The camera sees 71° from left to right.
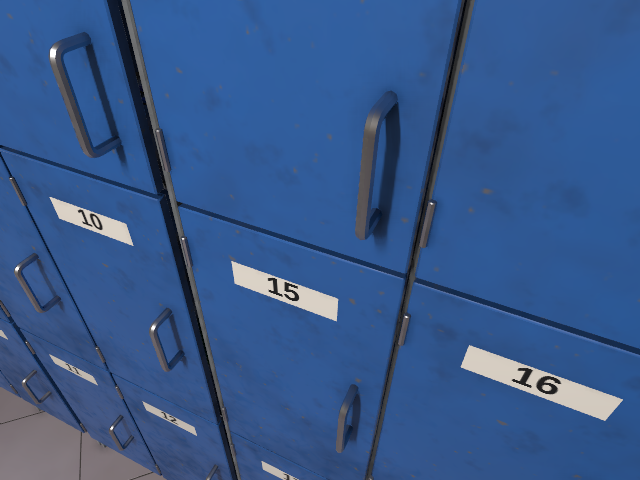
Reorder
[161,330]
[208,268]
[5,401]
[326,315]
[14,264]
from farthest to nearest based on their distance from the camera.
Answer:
[5,401] → [14,264] → [161,330] → [208,268] → [326,315]

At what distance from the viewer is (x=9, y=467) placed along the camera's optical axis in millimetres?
1479

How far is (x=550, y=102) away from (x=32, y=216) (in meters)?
0.746

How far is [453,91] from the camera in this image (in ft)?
1.112

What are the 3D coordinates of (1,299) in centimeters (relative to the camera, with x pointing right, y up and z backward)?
(-71.6, -13.4, -101.3)

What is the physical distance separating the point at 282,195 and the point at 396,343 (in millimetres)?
232

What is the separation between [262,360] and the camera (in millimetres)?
671

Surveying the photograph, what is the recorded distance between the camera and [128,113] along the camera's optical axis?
0.477 m

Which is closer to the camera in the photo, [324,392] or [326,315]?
[326,315]

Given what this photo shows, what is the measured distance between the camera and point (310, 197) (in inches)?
17.27

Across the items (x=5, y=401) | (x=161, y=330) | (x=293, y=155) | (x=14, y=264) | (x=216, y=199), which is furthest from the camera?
(x=5, y=401)

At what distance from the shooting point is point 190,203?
523mm

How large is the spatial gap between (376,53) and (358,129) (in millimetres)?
63

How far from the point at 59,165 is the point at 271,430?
55.3cm

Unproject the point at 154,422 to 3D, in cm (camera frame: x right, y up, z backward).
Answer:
(-39.4, -43.4, -107.2)

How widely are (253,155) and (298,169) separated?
49mm

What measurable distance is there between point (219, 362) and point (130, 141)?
39.1 cm

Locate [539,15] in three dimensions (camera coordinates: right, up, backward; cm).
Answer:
(13.3, 13.6, -27.3)

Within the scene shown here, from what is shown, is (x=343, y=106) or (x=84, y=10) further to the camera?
(x=84, y=10)

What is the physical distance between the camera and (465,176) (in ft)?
1.169

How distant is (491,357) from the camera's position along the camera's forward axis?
46.3 cm

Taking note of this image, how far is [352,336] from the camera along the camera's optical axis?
0.542 metres

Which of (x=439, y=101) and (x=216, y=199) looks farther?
(x=216, y=199)
